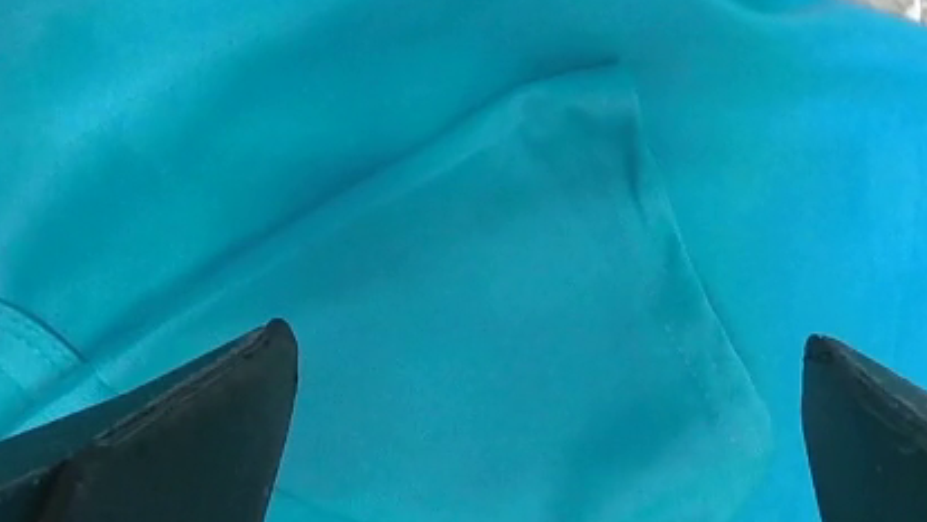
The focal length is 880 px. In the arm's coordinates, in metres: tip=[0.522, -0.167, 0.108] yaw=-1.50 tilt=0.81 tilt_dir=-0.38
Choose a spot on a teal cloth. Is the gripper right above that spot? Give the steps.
Teal cloth: at (377, 28)
Where the gripper would land: (421, 262)
Offset right in the image: about -0.011 m
Offset up in the image: about 0.058 m
Image right, in the arm's axes = (cos(yaw), sin(yaw)) = (cos(-1.50), sin(-1.50)) = (0.071, -0.997)
Image up, in the arm's axes = (-sin(yaw), cos(yaw)) = (0.997, 0.071)
Move = offset right * image right + offset up * image up = -0.011 * (0.071, -0.997) + 0.058 * (0.997, 0.071) = (0.057, 0.015) m
Goal = tip + move = (0.522, -0.167) + (0.057, 0.015) = (0.579, -0.152) m
Length of the move = sqrt(0.057^2 + 0.015^2) = 0.059 m
Lined up (within 0.02 m)? 0.059 >= 0.02, so no
